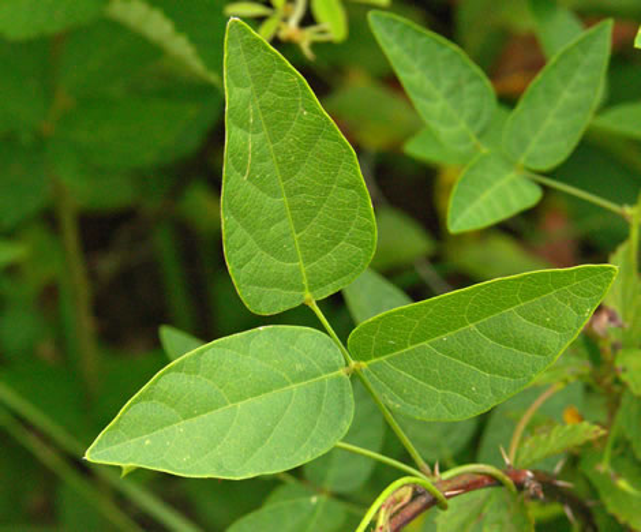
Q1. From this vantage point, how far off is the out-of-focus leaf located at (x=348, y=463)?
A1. 27.1 centimeters from the camera.

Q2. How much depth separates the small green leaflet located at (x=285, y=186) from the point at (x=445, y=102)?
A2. It's 7.8 centimeters farther away.

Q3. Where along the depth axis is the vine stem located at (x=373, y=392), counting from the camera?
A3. Its depth is about 19.9 centimeters.

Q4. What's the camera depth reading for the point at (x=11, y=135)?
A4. Close to 35.9 centimeters.

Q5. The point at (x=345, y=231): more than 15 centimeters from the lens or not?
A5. Yes

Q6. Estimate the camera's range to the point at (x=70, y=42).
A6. Close to 34.7 centimeters.

